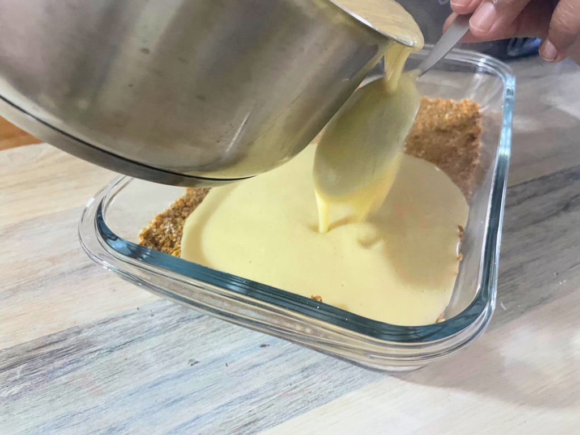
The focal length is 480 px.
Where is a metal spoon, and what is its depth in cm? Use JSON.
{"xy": [446, 42], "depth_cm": 24.8}
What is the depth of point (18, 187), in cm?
27.4
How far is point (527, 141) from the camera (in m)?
0.306
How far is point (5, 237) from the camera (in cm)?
24.9
